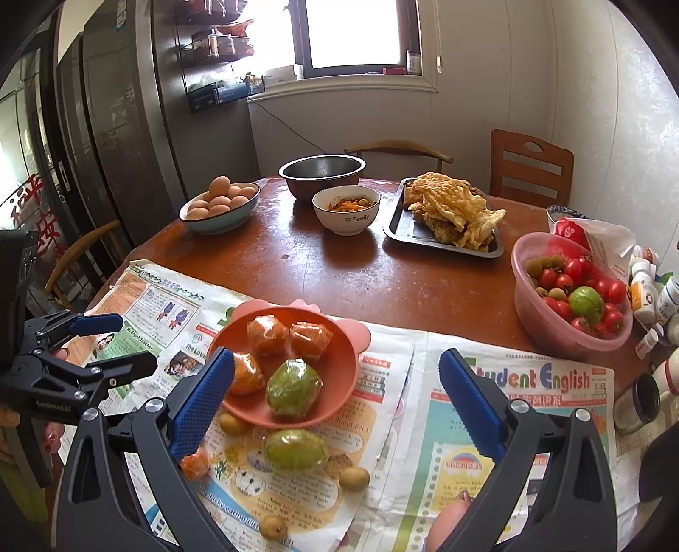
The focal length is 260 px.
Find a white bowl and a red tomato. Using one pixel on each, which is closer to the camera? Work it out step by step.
White bowl: at (340, 223), depth ≈ 40.2 cm
Red tomato: at (548, 277), depth ≈ 27.3 cm
Compare the depths: 27.3 < 40.2
Closer: red tomato
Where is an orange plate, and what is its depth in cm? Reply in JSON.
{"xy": [338, 364], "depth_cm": 24.6}
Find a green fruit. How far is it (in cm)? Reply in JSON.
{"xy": [288, 449], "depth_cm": 16.3}
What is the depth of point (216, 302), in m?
0.333
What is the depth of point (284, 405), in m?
0.195
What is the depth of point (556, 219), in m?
0.384
